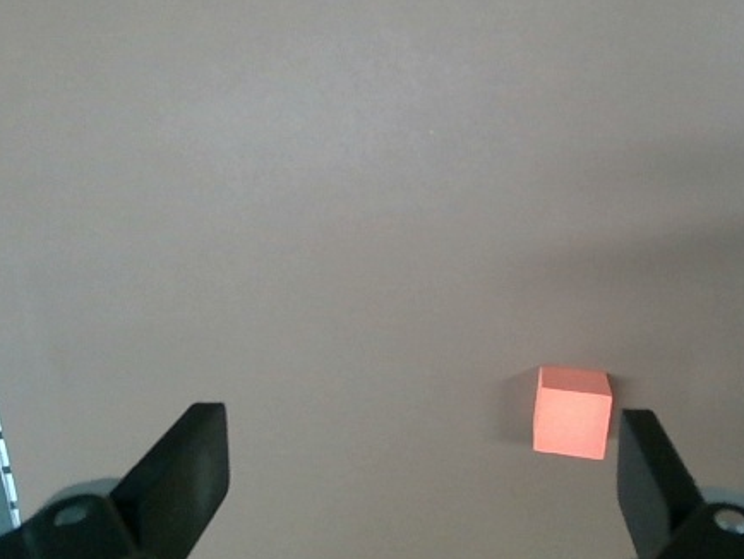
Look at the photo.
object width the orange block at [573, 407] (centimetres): 7
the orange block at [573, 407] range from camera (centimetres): 59
